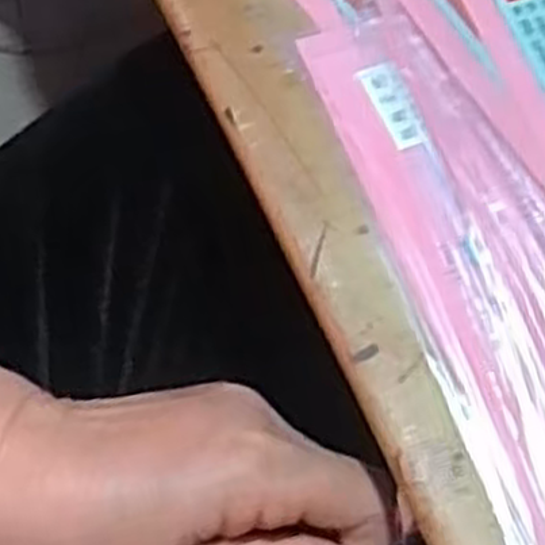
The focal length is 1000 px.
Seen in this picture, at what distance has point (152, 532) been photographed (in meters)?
0.298

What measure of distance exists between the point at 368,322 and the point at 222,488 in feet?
0.212

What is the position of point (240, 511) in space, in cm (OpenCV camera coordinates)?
(-0.9, 7.0, 30.1)

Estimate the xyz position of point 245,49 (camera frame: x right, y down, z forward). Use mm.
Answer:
(-9, -75, 337)

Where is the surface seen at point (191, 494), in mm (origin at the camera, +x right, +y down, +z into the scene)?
(-23, 64, 300)

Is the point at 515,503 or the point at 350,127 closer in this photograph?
the point at 515,503

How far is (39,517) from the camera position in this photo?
30.1 cm

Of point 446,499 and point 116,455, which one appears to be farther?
point 116,455

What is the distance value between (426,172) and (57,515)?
15.2 centimetres

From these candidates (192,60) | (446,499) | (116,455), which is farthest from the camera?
(192,60)

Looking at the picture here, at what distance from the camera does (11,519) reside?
30.3 cm

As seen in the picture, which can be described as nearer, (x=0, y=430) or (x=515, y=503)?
(x=515, y=503)

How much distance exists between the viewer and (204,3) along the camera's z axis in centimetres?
34.3

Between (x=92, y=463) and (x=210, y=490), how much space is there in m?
0.036

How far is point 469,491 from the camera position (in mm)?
277

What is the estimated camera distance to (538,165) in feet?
1.023

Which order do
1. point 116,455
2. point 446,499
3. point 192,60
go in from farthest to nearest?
point 192,60, point 116,455, point 446,499

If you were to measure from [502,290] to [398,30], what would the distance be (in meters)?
0.098

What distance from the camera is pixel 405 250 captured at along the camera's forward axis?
1.005ft

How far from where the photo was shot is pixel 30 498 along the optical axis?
0.302 metres

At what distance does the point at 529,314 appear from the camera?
0.965 feet
